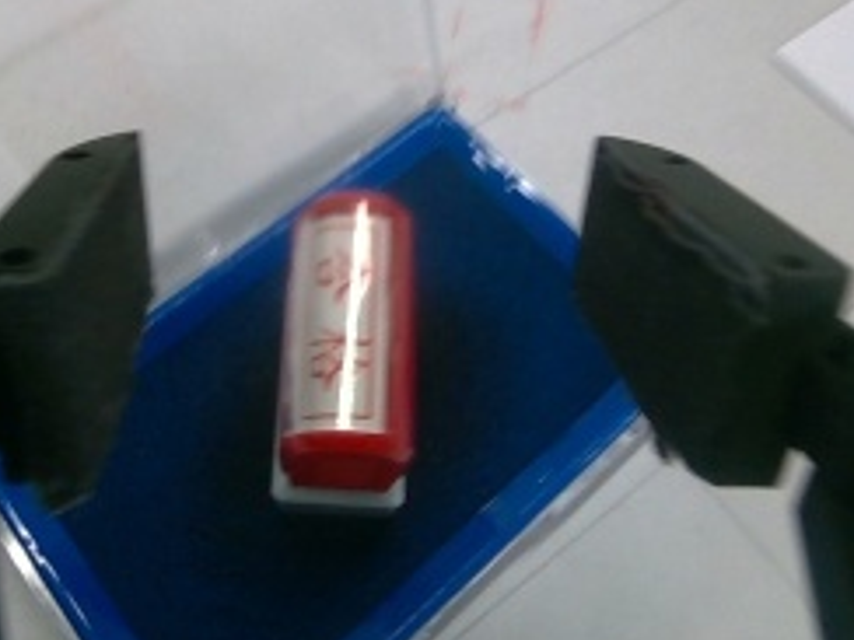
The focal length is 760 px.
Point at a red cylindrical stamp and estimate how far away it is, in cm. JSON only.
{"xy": [344, 463], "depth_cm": 13.4}
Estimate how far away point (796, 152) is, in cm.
20.0
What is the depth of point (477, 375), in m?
0.160
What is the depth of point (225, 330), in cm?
16.4
